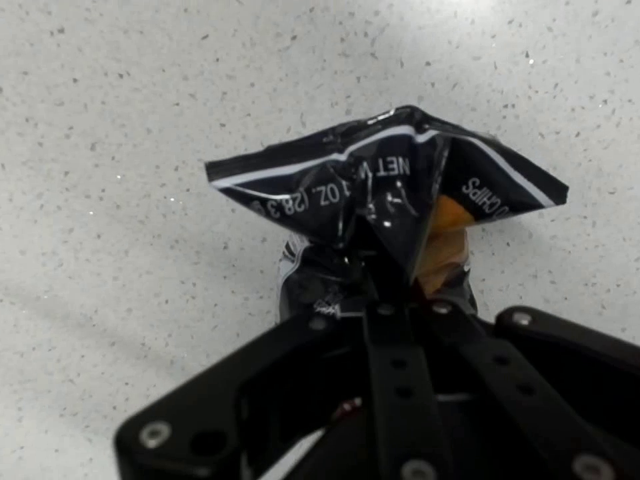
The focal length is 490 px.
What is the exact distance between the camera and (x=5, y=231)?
24.4 cm

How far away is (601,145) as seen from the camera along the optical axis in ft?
0.790

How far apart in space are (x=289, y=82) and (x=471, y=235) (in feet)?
0.394

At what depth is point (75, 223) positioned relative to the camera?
244 millimetres

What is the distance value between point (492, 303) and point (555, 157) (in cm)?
8.2

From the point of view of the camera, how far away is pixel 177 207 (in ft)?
0.799

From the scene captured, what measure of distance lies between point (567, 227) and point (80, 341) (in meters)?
0.269

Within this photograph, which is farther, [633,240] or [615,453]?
[633,240]

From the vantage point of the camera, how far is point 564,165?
9.58 inches

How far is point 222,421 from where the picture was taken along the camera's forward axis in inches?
3.43

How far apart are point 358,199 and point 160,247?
5.84 inches

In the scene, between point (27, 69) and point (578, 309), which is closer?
point (27, 69)

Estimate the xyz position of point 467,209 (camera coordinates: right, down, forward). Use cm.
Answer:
(4.3, -0.9, 14.4)

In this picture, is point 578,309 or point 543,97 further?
point 578,309

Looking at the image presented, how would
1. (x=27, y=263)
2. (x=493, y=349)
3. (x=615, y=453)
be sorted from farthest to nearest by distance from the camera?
(x=27, y=263), (x=493, y=349), (x=615, y=453)

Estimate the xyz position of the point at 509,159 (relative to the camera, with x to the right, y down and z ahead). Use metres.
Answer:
(0.053, -0.023, 0.139)

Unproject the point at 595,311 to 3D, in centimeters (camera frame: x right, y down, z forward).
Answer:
(14.9, 3.9, 27.2)

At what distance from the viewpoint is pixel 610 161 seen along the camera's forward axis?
24.4cm

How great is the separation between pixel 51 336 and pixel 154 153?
123 mm

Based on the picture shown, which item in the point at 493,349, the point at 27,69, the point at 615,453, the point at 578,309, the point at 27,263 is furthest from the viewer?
the point at 578,309

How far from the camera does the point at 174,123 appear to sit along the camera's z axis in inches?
9.01

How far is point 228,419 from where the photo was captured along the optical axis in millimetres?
87

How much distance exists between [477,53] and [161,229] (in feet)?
0.572
